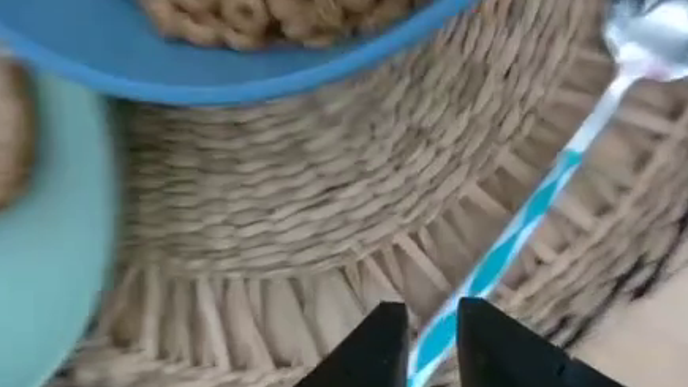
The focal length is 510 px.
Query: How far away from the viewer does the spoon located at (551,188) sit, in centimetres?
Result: About 15.8 centimetres from the camera.
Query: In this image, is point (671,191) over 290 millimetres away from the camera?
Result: nope
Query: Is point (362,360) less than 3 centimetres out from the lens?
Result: nope
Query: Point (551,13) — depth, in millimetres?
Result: Depth: 151 millimetres.
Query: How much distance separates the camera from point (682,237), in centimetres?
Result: The camera is 15.0 centimetres from point (682,237).
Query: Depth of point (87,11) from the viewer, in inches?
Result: Its depth is about 4.9 inches.
